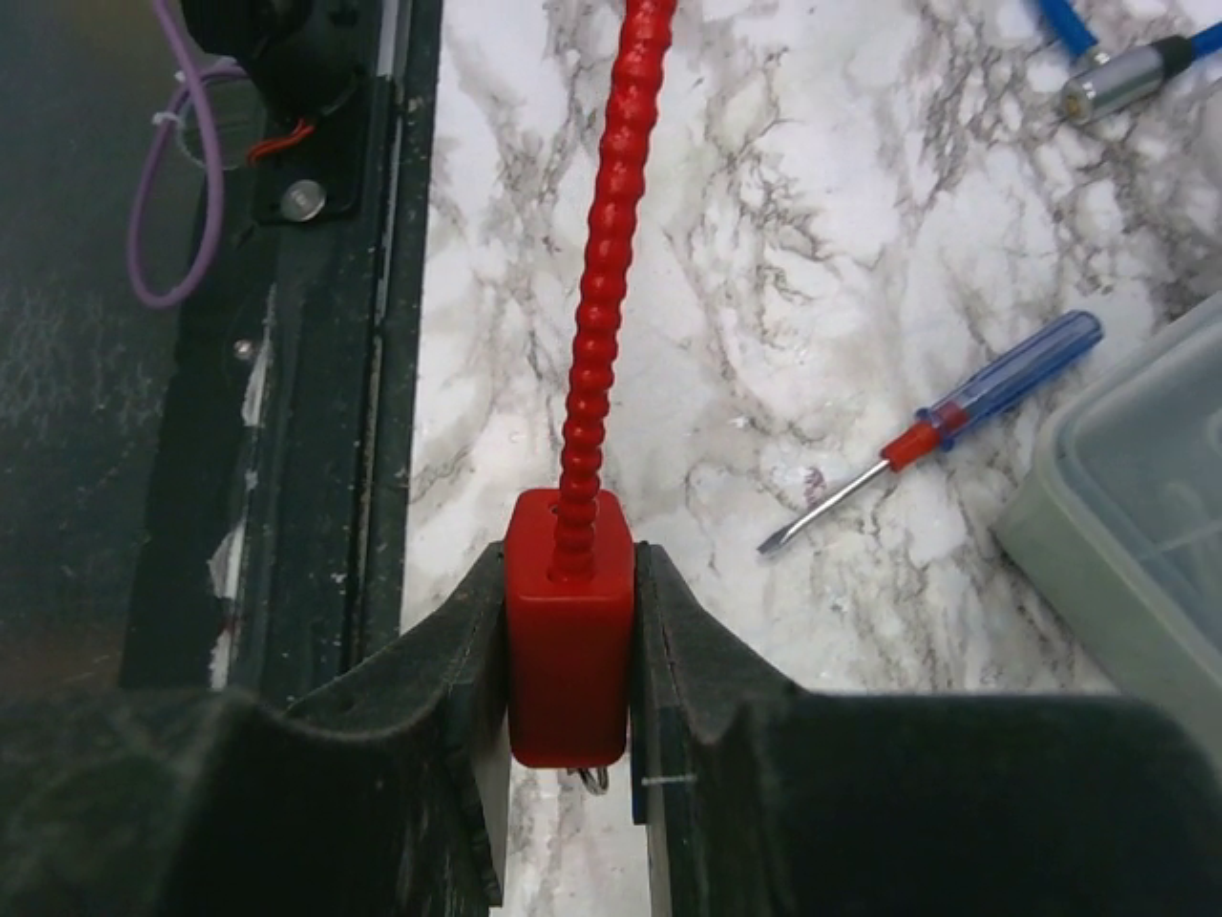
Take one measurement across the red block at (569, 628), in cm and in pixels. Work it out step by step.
Actual size: about 1.7 cm
Opposite edges: (508, 628), (631, 628)
Size in the image = 631 - 508 = 123 px
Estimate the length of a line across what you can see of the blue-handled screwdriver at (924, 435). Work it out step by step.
Actual size: about 19.0 cm
Opposite edges: (758, 547), (1096, 321)
Size in the image = sqrt((1096 - 758)^2 + (547 - 321)^2) = 407 px
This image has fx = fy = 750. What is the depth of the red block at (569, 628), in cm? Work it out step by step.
Distance = focal length * actual size / size in the image = 750 * 1.7 / 123 = 10.4 cm
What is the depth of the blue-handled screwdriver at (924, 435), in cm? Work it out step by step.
Distance = focal length * actual size / size in the image = 750 * 19.0 / 407 = 35.0 cm
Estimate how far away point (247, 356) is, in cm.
43.8
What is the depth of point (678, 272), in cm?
41.1
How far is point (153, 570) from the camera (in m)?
0.406
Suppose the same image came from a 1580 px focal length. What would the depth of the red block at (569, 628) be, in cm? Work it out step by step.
Distance = focal length * actual size / size in the image = 1580 * 1.7 / 123 = 21.8 cm
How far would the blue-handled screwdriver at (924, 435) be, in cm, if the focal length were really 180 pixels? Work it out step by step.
Distance = focal length * actual size / size in the image = 180 * 19.0 / 407 = 8.4 cm
